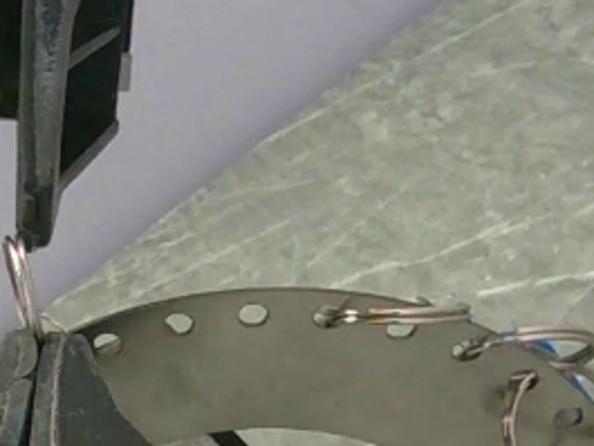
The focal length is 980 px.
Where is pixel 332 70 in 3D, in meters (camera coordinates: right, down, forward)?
(0.025, -0.124, 0.814)

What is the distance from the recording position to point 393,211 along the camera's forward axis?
612 mm

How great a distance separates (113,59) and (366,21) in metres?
0.602

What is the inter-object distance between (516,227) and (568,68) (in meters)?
0.135

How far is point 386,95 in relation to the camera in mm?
725

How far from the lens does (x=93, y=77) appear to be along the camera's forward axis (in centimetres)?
22.0

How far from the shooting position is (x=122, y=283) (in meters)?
0.736

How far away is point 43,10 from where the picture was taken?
0.169m

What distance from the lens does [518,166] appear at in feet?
1.891

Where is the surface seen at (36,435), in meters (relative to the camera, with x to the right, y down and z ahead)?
(-0.026, 0.022, 0.096)

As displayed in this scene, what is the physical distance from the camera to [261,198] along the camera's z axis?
717mm

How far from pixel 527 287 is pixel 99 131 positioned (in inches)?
12.72

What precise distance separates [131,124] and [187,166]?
6.0 cm

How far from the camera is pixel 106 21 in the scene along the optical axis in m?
0.217

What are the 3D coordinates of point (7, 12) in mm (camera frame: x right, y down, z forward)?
(-66, -48, 215)

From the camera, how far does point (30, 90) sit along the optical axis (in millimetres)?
162
